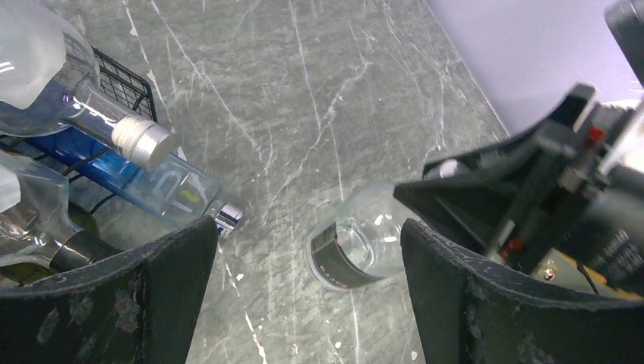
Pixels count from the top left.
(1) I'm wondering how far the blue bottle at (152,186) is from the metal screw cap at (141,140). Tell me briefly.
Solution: Somewhere around 9.8 centimetres.
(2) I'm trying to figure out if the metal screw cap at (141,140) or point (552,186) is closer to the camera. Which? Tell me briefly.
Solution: Point (552,186), by the look of it.
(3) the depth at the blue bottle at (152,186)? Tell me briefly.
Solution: Looks like 31.1 centimetres.
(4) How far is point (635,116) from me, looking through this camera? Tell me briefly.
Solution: 14.3 centimetres from the camera.
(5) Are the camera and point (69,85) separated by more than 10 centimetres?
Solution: yes
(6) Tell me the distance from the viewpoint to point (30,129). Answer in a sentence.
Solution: I'd estimate 22.8 centimetres.
